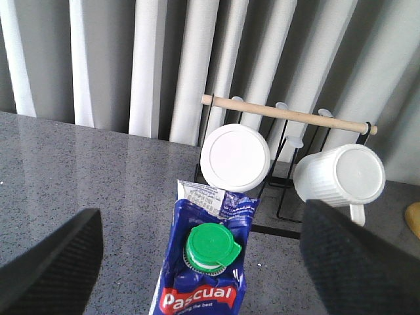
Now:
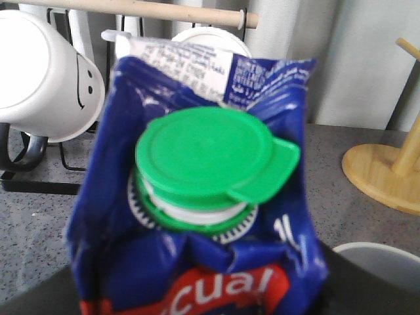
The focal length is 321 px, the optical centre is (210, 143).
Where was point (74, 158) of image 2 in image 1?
hidden
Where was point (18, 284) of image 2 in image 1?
hidden
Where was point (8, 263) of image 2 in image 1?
hidden
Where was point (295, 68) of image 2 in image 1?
moved
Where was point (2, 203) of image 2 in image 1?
hidden
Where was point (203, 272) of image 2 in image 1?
moved
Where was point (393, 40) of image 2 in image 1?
out of view
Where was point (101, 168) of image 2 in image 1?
on the gripper
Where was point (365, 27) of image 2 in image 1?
out of view
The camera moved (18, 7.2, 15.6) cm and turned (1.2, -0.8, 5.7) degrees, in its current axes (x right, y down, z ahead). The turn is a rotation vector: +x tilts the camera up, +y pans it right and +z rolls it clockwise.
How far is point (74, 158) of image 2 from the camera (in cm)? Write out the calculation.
In image 1: hidden, so can't triangulate
Estimated depth ~ 38.4 cm
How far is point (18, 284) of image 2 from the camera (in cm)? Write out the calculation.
In image 1: hidden, so can't triangulate
Estimated depth ~ 25.2 cm
